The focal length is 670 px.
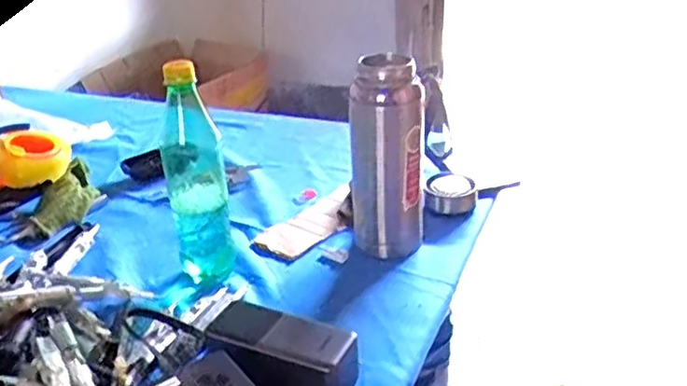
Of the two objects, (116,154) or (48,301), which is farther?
(116,154)

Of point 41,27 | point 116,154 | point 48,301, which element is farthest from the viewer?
point 41,27

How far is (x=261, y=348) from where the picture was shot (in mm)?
559

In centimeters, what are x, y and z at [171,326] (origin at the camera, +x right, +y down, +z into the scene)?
(-16.3, 12.6, 62.8)

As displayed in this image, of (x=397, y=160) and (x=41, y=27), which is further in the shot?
(x=41, y=27)

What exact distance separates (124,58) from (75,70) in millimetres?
225

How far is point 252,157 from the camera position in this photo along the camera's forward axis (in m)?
1.014

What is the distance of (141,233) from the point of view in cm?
83.0

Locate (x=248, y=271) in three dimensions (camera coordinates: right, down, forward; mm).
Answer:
(-105, 87, 735)

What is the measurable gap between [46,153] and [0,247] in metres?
0.189

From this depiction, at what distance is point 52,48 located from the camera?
160.7 centimetres

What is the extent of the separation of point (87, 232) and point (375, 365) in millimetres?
411

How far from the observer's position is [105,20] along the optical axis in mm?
1734

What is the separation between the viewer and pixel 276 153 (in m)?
1.014

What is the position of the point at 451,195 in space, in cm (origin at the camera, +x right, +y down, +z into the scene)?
(13.3, 0.3, 82.1)

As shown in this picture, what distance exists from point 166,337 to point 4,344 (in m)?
0.144

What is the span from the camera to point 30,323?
2.029 ft

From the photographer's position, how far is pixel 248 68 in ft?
6.405

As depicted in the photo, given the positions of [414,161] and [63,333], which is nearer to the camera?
[63,333]

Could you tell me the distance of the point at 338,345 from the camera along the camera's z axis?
556 millimetres

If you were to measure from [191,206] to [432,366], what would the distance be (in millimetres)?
604

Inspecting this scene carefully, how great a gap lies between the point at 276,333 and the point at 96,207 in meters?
0.420

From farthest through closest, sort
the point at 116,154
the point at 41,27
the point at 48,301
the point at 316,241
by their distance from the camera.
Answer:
the point at 41,27 → the point at 116,154 → the point at 316,241 → the point at 48,301
